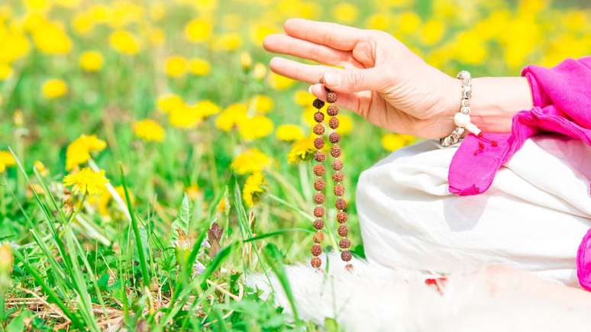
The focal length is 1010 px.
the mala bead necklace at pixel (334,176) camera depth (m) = 0.871
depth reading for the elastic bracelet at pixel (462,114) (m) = 0.913
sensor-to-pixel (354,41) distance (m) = 0.935
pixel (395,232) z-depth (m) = 0.911
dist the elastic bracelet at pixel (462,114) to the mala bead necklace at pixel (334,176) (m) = 0.137
